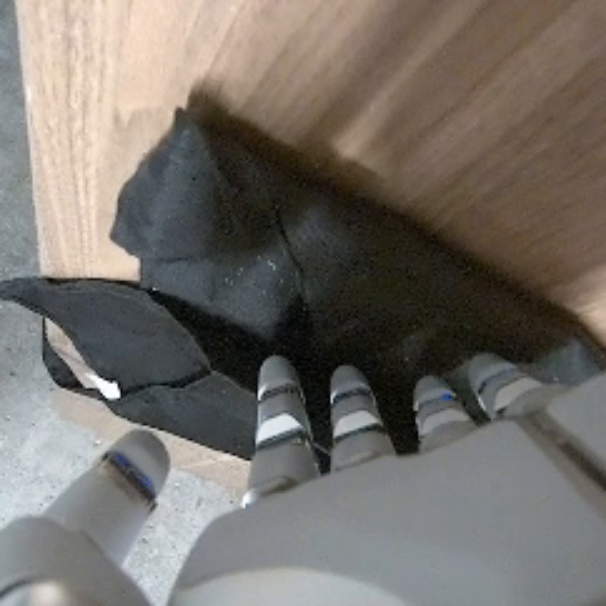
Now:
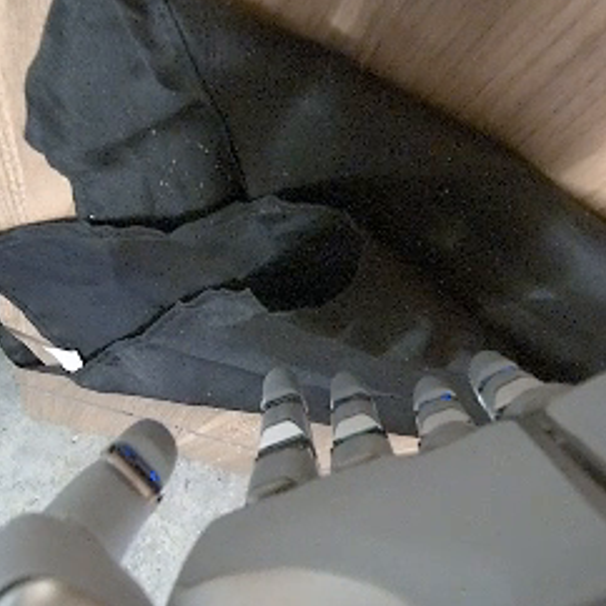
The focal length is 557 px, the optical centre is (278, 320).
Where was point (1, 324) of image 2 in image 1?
[48, 342]
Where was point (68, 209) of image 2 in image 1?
[133, 276]
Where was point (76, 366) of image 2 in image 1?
[114, 396]
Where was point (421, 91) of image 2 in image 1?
[489, 260]
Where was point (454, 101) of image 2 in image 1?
[519, 272]
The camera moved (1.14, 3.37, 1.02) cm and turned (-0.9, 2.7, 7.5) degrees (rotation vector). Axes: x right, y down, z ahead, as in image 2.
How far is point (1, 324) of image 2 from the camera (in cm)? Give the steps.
Same point in image 1: (48, 342)
Lens distortion: small
With the camera's turn undone = (48, 342) rotated by (0.9, -2.7, -7.5) degrees = (21, 366)
Shift in y = 366 - 324 = 42 px
Pixels from centre = 366 - 320 = 46 px
Depth = (focal length * move down - pixels from centre * move ahead) / shift = (557 * 3.37 - 46 * 1.02) / 42 = (1877.09 - 46.92) / 42 = 1830.17 / 42 = 43.6 cm
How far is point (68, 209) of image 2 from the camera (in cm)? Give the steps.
Same point in image 1: (133, 276)
Lens distortion: small, but non-square pixels can throw off triangulation
Depth by eye ~ 25.8 cm
